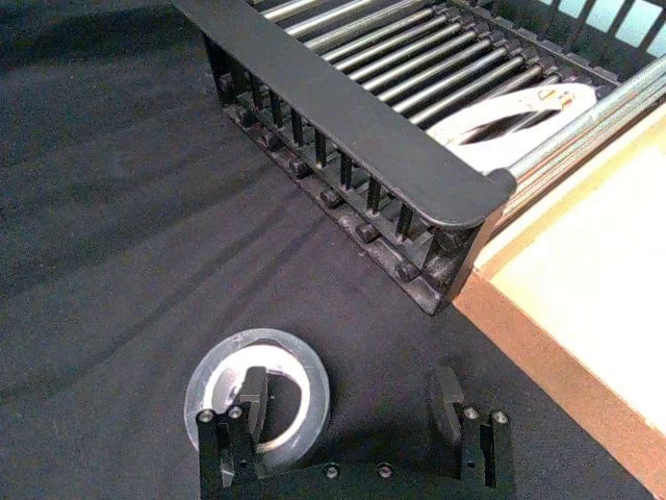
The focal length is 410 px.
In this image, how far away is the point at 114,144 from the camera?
28.7 cm

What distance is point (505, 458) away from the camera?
14.2 centimetres

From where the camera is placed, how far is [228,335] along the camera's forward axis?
0.684 ft

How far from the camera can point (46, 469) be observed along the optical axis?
0.18m

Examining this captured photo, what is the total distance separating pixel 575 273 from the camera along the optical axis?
0.737ft

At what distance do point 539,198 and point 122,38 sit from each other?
37.4 cm

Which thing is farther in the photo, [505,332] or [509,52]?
[509,52]

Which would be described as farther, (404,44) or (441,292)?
(404,44)

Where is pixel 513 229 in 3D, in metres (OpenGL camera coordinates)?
(0.084, 0.013, -0.194)

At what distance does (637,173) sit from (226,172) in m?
0.27

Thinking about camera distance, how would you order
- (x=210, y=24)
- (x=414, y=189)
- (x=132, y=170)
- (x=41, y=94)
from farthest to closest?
(x=41, y=94), (x=132, y=170), (x=210, y=24), (x=414, y=189)

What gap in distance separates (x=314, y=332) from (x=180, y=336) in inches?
2.70

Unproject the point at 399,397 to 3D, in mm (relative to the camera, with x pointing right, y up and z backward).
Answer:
(30, -66, -191)

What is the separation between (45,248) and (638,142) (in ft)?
1.18

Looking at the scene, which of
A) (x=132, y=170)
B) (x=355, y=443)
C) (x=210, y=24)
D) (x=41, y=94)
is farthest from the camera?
(x=41, y=94)

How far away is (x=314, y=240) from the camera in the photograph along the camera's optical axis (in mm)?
241

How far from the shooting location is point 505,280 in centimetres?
22.3

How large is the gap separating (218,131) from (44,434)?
0.682ft

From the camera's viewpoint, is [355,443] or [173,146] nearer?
[355,443]

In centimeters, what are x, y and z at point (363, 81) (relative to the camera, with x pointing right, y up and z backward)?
(2.1, 13.4, -31.4)

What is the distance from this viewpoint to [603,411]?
164mm

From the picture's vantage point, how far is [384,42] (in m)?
0.33

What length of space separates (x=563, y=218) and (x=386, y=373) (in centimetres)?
14.6
